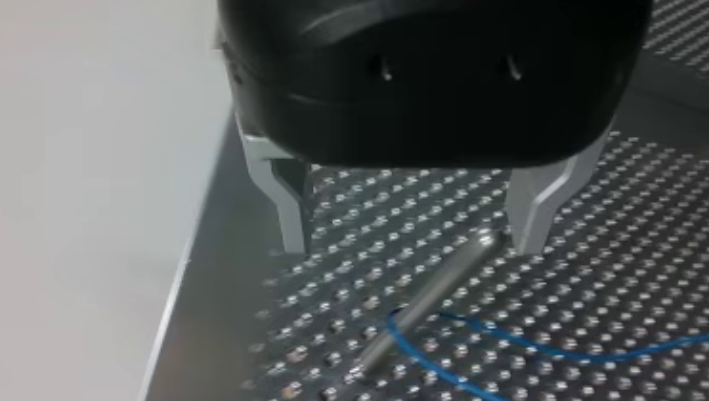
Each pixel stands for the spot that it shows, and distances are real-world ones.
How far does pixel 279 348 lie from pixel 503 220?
19.3cm

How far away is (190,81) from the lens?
0.413 meters

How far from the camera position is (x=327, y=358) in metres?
0.333

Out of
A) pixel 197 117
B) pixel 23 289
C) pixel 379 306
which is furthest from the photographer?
pixel 197 117

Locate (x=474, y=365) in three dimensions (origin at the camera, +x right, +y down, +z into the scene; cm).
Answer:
(7.5, 10.2, 35.7)

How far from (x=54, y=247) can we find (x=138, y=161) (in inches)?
2.86

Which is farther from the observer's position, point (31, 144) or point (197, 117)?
point (197, 117)

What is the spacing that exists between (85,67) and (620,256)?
407 millimetres

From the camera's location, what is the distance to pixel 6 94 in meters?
0.366

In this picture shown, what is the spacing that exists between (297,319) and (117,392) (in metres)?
0.100

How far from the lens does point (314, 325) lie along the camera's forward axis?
339 mm

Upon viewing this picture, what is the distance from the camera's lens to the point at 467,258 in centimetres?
22.1

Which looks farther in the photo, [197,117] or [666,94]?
[666,94]

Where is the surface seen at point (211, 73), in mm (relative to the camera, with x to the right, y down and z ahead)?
(-103, -91, 422)

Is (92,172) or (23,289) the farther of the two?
(92,172)

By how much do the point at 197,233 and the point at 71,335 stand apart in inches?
3.36

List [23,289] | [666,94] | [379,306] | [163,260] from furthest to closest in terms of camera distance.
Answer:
[666,94] → [379,306] → [163,260] → [23,289]

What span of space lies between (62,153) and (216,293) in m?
0.128

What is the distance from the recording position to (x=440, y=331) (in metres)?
0.363

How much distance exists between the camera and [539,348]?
1.227 feet

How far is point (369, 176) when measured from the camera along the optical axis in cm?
40.9

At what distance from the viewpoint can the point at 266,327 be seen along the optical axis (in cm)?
33.1

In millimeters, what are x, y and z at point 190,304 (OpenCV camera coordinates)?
(-91, 58, 325)
